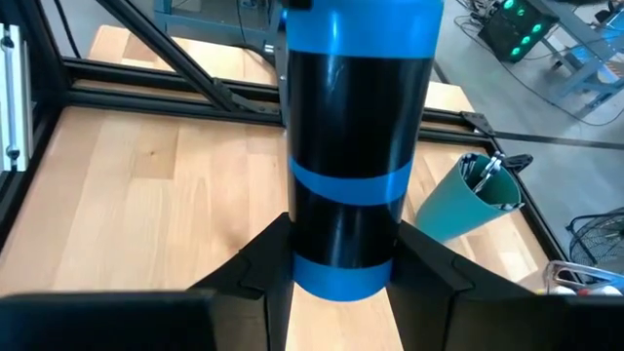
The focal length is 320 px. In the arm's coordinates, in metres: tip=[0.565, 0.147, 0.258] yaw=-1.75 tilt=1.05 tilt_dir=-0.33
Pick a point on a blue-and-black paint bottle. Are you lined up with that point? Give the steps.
Blue-and-black paint bottle: at (356, 136)
Going straight down, the gripper lands at: (340, 227)
Offset right in the picture ≈ -0.012 m (measured parallel to the ground, though from here the point appears right of the landing spot)
Offset up in the picture ≈ -0.004 m
Picture right, in the arm's axes = (cos(yaw), sin(yaw)) = (cos(-1.75), sin(-1.75)) = (-0.178, -0.984)
Picture up, in the arm's axes = (-sin(yaw), cos(yaw)) = (0.984, -0.178)
Move = offset right × picture right + offset up × picture up = -0.012 × (-0.178, -0.984) + (-0.004) × (0.984, -0.178) = (-0.002, 0.013) m
Goal = tip + move = (0.565, 0.147) + (-0.002, 0.013) = (0.563, 0.160) m
Length of the move = √((-0.002)² + 0.013²) = 0.013 m
Lined up (within 0.02 m)? 0.013 < 0.02, so yes
